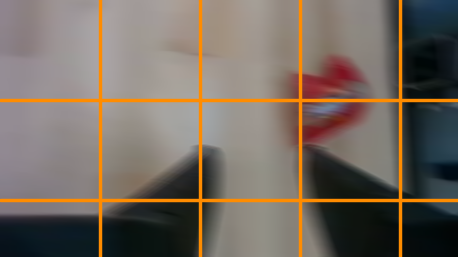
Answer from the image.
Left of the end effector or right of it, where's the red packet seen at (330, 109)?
Right.
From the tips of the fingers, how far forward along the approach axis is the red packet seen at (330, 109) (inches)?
About 4.9 inches.
